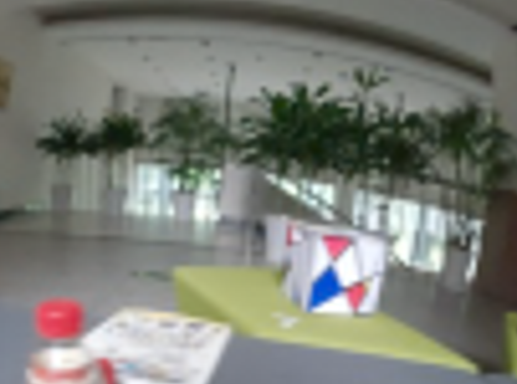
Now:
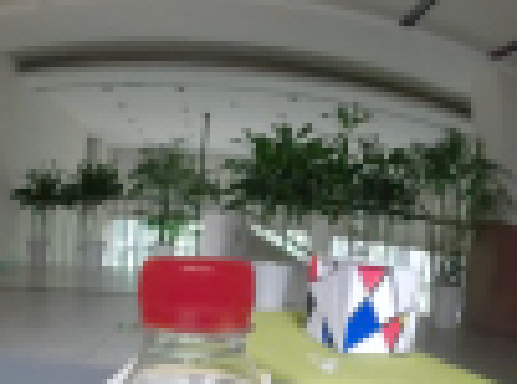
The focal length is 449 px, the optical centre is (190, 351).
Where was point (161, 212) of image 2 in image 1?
[182, 161]
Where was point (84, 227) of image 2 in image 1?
[107, 175]
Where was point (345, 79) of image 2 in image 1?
[368, 40]
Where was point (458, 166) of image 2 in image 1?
[473, 134]
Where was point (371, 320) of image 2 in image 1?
[334, 283]
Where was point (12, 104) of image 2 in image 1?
[37, 57]
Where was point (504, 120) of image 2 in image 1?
out of view
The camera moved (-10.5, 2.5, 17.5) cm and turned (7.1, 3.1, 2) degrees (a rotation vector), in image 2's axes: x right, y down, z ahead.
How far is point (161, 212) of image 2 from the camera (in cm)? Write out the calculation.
In image 1: (182, 161)
Lens distortion: too large to triangulate
Estimated depth ≈ 597.2 cm
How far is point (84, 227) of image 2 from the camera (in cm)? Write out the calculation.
In image 1: (107, 175)
Lens distortion: too large to triangulate
Estimated depth ≈ 648.9 cm
